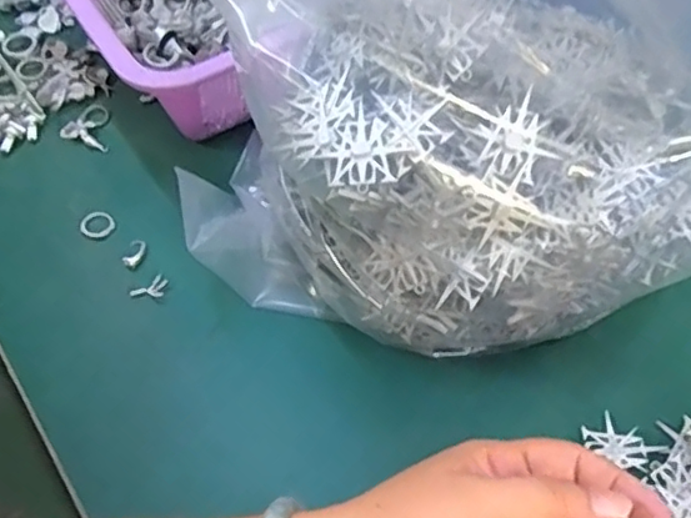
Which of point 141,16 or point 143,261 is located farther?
point 141,16

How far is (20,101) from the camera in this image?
19.18 inches

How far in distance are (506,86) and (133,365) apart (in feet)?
0.798

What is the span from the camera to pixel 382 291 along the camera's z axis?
1.065ft

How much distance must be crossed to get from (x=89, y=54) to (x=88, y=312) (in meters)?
0.224

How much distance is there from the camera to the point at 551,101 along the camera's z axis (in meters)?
0.338

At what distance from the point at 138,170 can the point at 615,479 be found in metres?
0.347

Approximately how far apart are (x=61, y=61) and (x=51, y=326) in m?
0.225

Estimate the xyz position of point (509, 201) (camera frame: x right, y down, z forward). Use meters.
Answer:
(0.068, -0.023, 0.300)

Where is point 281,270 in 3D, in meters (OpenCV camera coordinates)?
(-0.039, 0.008, 0.409)

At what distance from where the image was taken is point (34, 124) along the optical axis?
480 millimetres

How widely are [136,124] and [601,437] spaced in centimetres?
35.9

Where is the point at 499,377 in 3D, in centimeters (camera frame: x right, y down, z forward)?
(8.4, 6.7, 38.3)

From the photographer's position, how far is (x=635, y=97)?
0.353 metres

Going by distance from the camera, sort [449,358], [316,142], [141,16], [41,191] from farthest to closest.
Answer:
[141,16]
[41,191]
[449,358]
[316,142]

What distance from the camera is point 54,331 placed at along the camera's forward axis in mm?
390

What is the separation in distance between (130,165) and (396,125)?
237 millimetres

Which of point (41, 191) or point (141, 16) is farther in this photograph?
point (141, 16)

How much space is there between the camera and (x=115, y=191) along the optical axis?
454 mm

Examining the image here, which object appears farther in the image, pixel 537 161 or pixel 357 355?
pixel 357 355

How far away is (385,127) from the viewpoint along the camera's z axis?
29.9 centimetres

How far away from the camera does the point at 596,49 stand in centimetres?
37.7

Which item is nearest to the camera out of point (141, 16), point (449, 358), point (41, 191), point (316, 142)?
point (316, 142)
